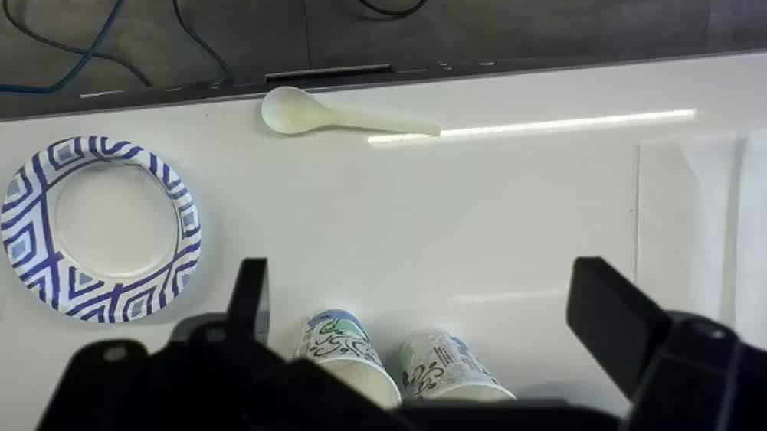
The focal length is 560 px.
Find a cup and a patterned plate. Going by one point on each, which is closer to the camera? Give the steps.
Cup: at (334, 344), depth ≈ 40.1 cm
Patterned plate: at (93, 296), depth ≈ 45.8 cm
Comparison: 40.1 < 45.8
Closer: cup
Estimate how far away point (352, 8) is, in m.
1.195
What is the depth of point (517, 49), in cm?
122.2
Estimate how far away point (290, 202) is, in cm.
46.5
